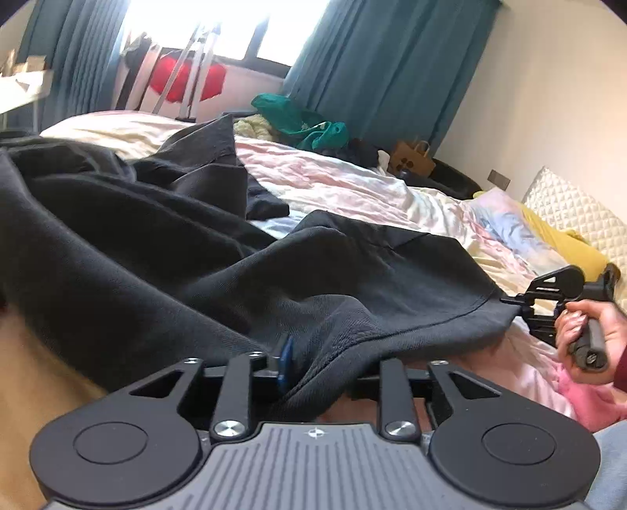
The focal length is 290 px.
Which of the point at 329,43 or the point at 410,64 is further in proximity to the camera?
the point at 410,64

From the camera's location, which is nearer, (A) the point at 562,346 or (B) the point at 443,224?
(A) the point at 562,346

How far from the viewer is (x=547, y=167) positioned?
1269 millimetres

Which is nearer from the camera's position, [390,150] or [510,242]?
[510,242]

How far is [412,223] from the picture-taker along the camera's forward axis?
0.685 m

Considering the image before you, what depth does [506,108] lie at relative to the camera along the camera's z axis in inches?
59.22

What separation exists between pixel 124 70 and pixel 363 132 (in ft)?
5.361

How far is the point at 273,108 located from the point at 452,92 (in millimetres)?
1467

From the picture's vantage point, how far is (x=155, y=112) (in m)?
0.938

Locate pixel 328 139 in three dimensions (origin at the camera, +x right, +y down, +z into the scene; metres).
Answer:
(0.057, -0.698, 1.409)

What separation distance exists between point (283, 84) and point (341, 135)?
0.568 metres

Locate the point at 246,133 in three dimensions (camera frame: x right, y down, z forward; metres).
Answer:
(-0.372, -0.731, 1.376)

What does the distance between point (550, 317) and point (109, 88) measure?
209.0 centimetres

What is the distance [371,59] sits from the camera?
1.516 m

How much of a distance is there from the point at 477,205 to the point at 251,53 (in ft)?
5.365

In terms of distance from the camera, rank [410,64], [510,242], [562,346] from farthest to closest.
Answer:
[410,64]
[510,242]
[562,346]

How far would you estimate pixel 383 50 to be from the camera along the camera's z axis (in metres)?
1.489

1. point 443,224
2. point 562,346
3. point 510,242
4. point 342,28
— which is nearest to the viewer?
point 562,346

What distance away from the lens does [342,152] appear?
1.465 meters

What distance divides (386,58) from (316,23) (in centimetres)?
53.2

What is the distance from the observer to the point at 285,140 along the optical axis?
4.864 ft

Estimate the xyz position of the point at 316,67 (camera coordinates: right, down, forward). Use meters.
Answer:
(-0.009, -1.264, 1.472)

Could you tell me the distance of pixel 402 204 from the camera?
2.466 ft
